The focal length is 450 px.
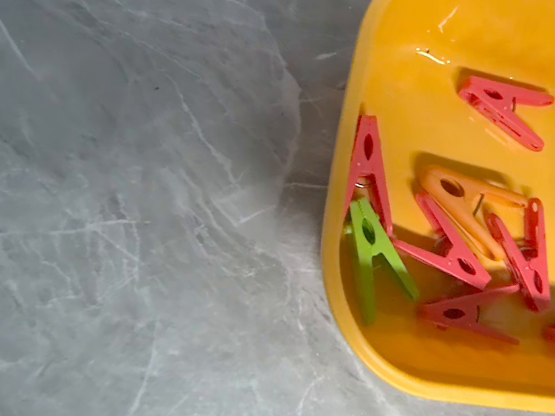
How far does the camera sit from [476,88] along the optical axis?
223 mm

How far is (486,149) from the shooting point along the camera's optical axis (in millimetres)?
229

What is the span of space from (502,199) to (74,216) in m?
0.20

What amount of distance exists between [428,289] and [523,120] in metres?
0.10

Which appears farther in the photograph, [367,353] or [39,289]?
[39,289]

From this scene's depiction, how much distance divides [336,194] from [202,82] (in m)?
0.10

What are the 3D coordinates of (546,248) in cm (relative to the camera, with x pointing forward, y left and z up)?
(22.1, -14.5, -2.1)

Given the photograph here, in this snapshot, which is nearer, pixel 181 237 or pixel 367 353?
pixel 367 353

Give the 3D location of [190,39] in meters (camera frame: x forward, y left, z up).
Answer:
(0.223, 0.039, 0.074)

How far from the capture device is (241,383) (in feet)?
0.71

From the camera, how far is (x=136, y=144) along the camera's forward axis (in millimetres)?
219

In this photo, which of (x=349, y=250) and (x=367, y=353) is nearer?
(x=367, y=353)

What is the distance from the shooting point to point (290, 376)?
0.719ft

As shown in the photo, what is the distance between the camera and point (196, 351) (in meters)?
0.22

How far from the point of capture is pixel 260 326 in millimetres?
219

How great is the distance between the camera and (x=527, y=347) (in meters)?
0.21

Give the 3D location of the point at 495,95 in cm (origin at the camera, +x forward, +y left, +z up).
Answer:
(22.7, -11.9, 5.8)

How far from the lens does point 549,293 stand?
0.22 meters

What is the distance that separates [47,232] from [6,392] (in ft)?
0.20

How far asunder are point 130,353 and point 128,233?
0.05 meters

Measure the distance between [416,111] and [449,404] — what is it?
0.473 feet
